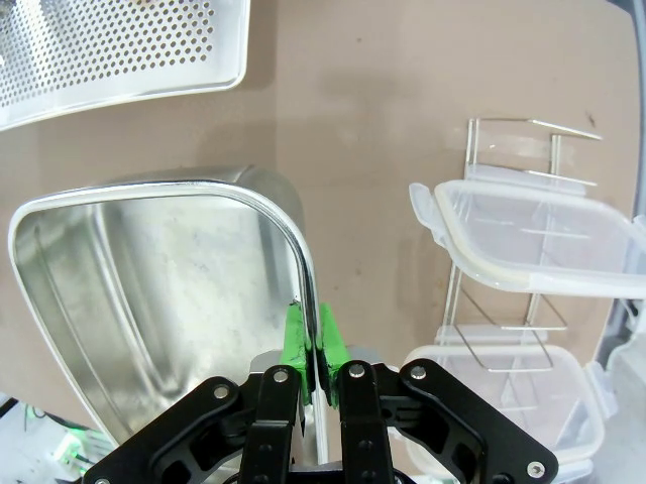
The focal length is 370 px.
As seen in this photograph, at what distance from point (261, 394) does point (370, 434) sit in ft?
0.111

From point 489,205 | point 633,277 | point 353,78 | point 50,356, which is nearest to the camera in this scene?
point 633,277

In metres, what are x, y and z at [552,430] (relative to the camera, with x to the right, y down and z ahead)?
(0.191, 0.151, 0.237)

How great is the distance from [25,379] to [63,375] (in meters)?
0.124

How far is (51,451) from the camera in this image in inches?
22.78

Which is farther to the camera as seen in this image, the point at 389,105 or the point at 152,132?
the point at 152,132

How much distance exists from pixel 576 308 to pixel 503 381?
0.385 feet

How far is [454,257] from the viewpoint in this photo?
19.6cm

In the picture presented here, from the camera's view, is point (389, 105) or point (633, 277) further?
point (389, 105)

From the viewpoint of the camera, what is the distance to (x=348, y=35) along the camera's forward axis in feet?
0.912

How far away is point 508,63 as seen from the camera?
0.271 meters

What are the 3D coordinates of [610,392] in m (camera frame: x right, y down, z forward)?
(0.267, 0.134, 0.247)

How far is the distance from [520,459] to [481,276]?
0.406 ft

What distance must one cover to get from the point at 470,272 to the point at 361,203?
5.97 inches

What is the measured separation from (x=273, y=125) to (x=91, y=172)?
0.206m

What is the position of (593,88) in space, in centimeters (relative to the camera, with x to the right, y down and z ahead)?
(26.4, -15.8, 26.5)

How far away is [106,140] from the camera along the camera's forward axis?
0.320m

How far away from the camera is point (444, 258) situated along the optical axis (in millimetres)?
329

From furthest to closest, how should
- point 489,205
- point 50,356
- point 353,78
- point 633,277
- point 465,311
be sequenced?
point 50,356, point 465,311, point 489,205, point 353,78, point 633,277

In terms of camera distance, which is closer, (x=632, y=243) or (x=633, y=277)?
(x=633, y=277)

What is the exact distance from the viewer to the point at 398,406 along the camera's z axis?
104 millimetres

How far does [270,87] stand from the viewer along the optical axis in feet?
0.972

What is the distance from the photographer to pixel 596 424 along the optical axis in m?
0.228
